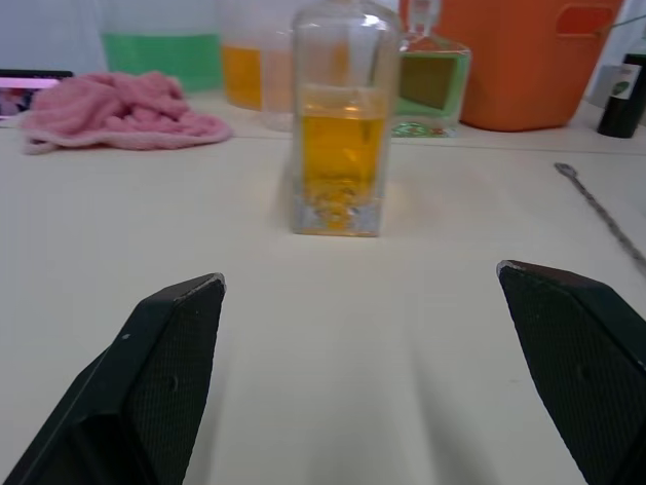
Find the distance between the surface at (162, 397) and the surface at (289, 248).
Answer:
16.1 cm
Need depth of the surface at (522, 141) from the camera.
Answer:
43.2 cm
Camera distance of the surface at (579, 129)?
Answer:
47.7 cm
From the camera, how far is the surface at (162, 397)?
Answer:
6.5 cm
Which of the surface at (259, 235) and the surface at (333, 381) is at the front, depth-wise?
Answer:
The surface at (333, 381)
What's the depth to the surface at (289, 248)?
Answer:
22.4 cm
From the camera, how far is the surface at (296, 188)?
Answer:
22.9 cm
